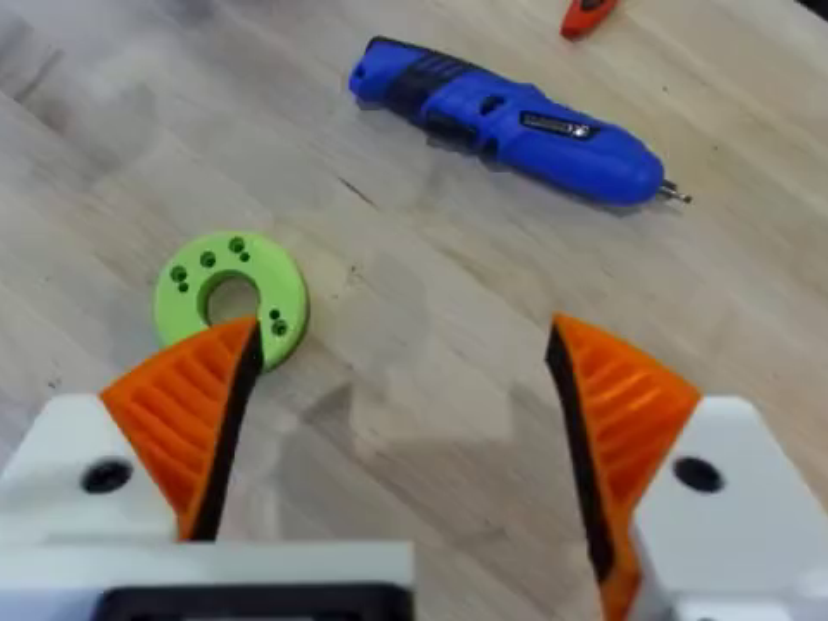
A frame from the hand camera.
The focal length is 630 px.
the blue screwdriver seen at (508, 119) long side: 196 mm.
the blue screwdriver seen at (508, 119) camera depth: 370 mm.
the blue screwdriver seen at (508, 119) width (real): 50 mm.
